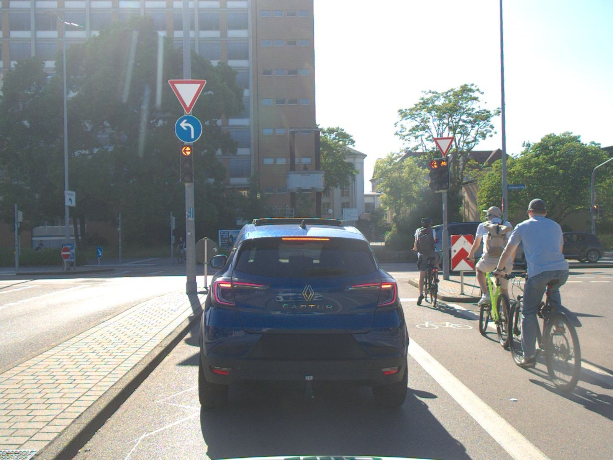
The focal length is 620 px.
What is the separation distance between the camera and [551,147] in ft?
156

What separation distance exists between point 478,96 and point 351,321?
69.1 meters

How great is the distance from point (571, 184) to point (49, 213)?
1637 inches

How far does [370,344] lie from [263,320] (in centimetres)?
87

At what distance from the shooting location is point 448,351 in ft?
25.8

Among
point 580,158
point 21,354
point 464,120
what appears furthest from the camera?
point 464,120

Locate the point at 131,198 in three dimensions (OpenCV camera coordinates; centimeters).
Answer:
(-1416, -243, 4985)

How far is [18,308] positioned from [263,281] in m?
10.1

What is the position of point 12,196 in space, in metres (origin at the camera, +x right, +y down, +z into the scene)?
(-21.61, -2.33, 45.32)

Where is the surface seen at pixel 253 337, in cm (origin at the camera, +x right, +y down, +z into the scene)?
(-42, 80, 482)

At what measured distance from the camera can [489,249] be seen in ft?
27.9

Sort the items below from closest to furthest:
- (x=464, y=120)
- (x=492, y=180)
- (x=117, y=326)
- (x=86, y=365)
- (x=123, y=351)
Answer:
(x=86, y=365)
(x=123, y=351)
(x=117, y=326)
(x=492, y=180)
(x=464, y=120)

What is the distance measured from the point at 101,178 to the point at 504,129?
109 feet

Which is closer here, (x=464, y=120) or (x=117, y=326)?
(x=117, y=326)

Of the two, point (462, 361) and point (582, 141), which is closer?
point (462, 361)

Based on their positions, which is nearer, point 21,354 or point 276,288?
point 276,288

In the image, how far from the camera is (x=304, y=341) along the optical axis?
4866mm

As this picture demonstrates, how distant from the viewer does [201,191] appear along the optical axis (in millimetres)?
52577

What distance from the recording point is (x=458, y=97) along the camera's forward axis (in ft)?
218

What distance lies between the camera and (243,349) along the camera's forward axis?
189 inches

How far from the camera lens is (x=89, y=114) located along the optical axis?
48.9m

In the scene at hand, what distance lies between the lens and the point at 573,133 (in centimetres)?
4742

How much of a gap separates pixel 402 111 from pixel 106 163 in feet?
110
